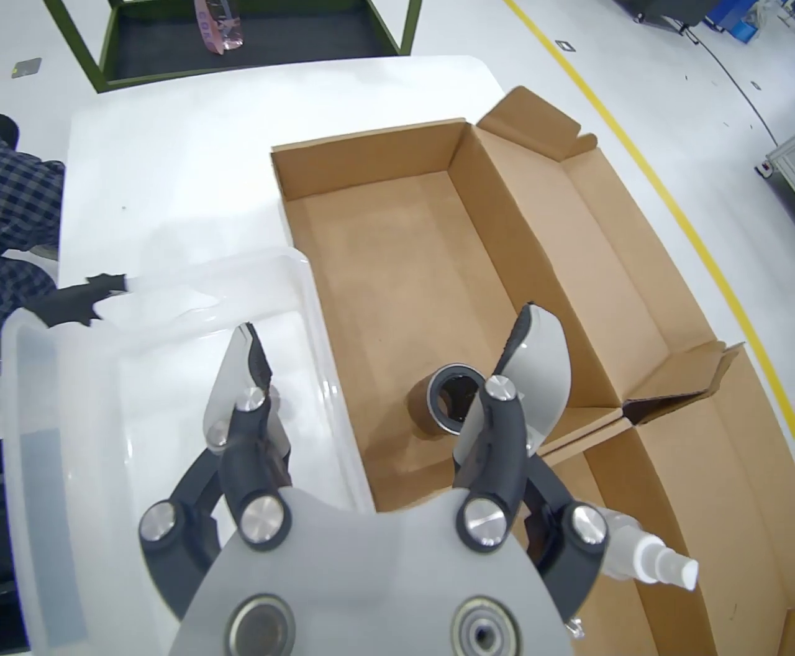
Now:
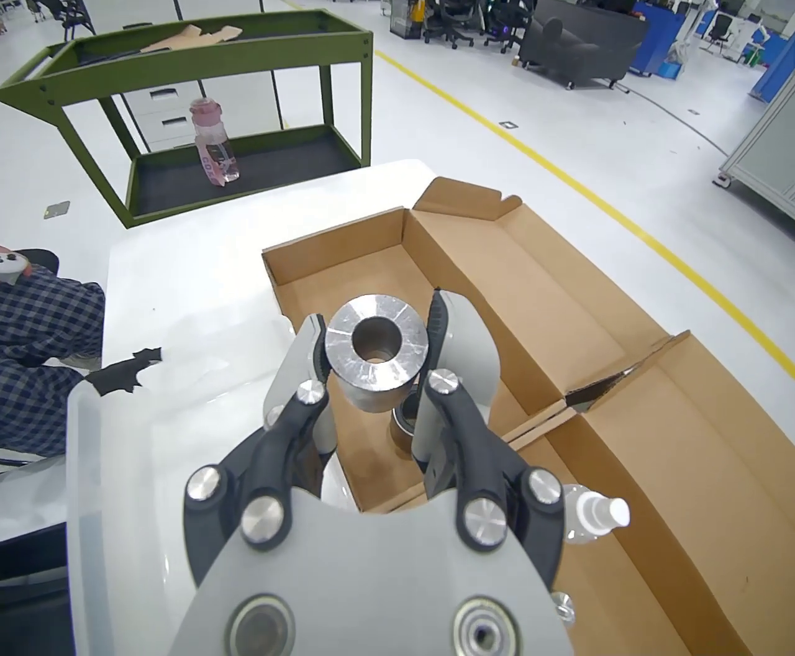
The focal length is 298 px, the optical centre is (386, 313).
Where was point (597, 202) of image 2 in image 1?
[639, 161]
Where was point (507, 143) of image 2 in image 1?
[559, 67]
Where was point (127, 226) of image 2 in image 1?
[98, 91]
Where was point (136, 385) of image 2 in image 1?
[95, 318]
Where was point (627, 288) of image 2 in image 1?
hidden
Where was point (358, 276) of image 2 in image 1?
[389, 205]
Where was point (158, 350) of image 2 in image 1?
[121, 278]
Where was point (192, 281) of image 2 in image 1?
[175, 176]
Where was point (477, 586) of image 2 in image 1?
on the gripper
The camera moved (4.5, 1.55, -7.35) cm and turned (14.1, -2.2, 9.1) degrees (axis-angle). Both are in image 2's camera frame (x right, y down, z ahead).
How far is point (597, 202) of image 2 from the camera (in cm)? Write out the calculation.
Same point in image 1: (639, 161)
Lens distortion: too large to triangulate
Depth by eye ≈ 159.5 cm
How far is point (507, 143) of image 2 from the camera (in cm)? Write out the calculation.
Same point in image 1: (559, 67)
Lens distortion: too large to triangulate
Depth by eye ≈ 193.6 cm
